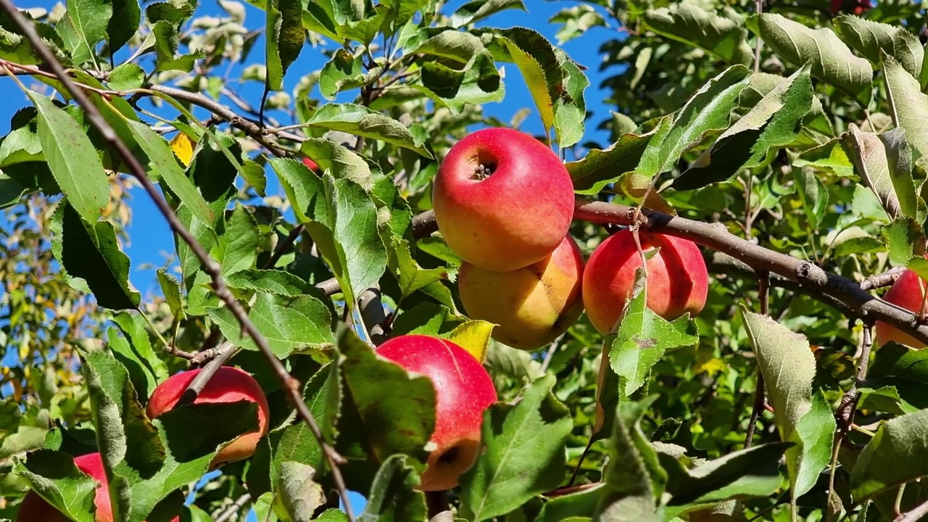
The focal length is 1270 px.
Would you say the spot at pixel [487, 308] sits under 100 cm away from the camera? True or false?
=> true
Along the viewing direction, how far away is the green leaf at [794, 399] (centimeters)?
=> The green leaf at [794, 399] lies at roughly 61.0 cm from the camera.
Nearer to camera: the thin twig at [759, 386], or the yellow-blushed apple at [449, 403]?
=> When the thin twig at [759, 386] and the yellow-blushed apple at [449, 403] are compared by distance to the camera, the closer is the yellow-blushed apple.
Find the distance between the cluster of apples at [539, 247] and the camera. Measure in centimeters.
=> Looking through the camera, the cluster of apples at [539, 247] is about 72.2 cm away.
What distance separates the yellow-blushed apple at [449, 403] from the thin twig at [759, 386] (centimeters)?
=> The distance separating the yellow-blushed apple at [449, 403] and the thin twig at [759, 386] is roughly 22.2 cm.
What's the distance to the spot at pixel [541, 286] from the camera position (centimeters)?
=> The spot at pixel [541, 286] appears at a camera distance of 76.2 cm.
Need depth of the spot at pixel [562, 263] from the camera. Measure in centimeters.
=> Along the camera's viewing axis, the spot at pixel [562, 263] is 77.6 cm out.
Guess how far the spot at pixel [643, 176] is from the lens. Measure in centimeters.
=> The spot at pixel [643, 176] has a depth from the camera of 73.1 cm.
